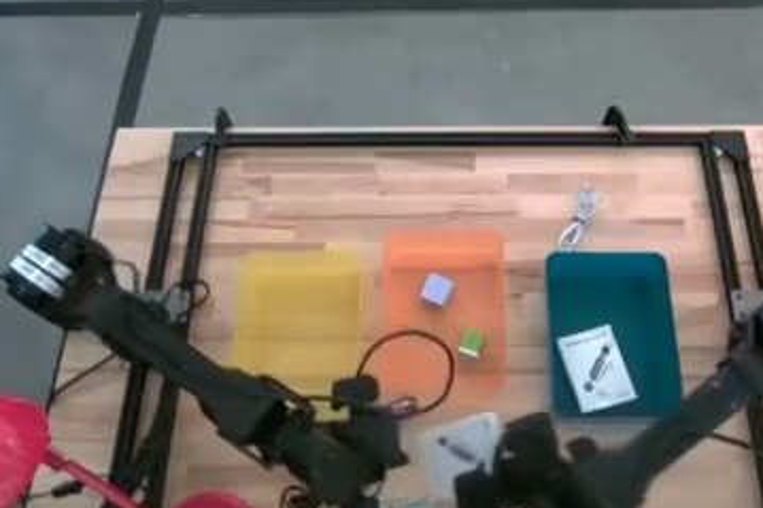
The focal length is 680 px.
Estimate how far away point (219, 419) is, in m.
0.69
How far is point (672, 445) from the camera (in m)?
0.63
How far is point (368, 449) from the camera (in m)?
0.76
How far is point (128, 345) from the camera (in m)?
0.66
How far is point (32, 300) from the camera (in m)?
0.66
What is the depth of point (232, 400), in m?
0.70
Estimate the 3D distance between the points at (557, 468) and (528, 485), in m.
0.04
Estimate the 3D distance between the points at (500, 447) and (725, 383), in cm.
26.0
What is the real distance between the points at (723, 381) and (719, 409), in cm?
2.6
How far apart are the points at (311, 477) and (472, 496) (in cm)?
19.0
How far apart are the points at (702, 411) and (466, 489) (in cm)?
27.7
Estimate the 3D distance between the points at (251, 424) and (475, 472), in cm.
25.6
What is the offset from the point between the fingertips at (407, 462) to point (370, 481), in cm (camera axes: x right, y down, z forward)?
-4.0, 0.1, -6.6
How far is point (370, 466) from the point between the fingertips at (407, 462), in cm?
8.5
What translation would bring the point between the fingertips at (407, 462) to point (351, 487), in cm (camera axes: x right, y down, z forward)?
-6.1, 0.2, -8.2
